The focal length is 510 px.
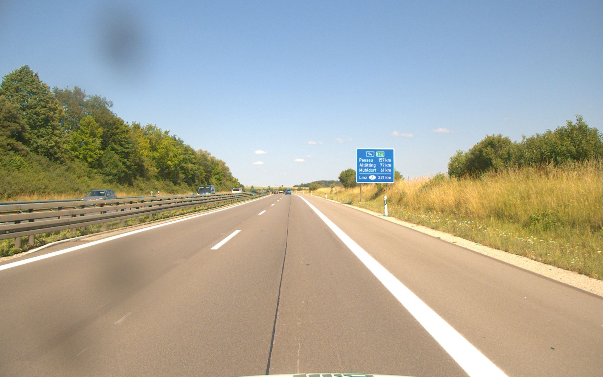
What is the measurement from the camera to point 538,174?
21180mm

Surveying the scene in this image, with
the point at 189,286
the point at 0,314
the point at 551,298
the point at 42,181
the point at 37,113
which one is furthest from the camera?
the point at 37,113

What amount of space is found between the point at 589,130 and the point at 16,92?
56.9m

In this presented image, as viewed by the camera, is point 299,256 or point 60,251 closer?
point 299,256

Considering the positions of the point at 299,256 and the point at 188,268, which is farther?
the point at 299,256

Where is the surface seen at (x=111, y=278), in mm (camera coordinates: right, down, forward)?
(-3326, 1507, 8624)

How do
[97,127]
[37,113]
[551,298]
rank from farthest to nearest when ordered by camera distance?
[97,127] > [37,113] > [551,298]

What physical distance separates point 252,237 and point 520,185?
10225mm

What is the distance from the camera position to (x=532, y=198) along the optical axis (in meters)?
16.9

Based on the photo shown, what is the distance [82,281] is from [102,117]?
6995 centimetres

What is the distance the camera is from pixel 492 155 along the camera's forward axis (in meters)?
27.6

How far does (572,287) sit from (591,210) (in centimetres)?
650

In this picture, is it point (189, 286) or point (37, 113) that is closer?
point (189, 286)

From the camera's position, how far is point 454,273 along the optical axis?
29.8ft

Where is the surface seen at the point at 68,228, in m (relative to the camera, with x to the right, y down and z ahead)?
(-7.10, 1.23, 15.13)

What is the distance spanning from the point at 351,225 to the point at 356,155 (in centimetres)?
2674

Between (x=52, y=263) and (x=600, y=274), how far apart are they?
10714 mm

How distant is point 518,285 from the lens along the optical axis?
7.99 m

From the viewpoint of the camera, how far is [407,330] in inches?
218

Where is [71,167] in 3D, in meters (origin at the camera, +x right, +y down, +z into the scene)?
(-29.09, -2.06, 62.83)

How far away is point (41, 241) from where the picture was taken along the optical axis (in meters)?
13.8

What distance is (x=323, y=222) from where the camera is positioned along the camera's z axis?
2173cm

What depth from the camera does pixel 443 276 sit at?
8.87 meters
